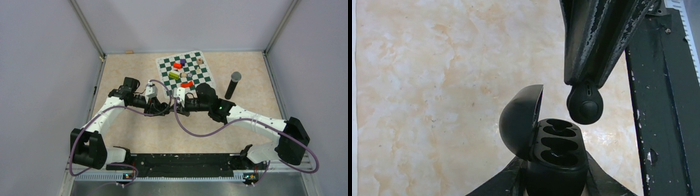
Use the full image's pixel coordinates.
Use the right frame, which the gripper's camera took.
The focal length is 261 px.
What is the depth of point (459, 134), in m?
0.31
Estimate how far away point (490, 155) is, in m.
0.31
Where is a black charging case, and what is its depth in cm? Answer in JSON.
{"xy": [554, 187], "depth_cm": 9.2}
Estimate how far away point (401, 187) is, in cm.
27.6
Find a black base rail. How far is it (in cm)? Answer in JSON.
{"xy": [668, 117], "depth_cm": 38.2}
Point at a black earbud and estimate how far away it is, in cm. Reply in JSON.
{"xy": [586, 104], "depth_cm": 11.3}
